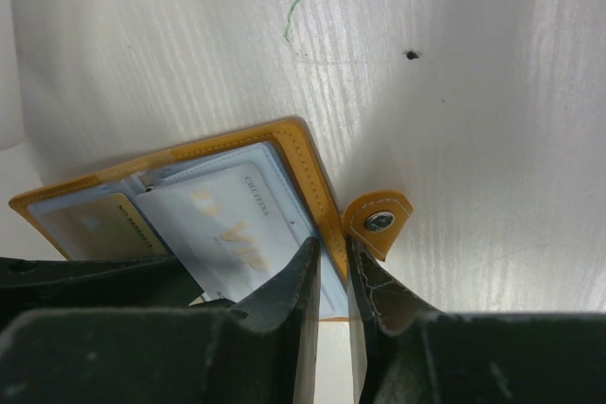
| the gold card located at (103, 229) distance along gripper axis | 0.7in |
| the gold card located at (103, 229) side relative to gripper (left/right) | left |
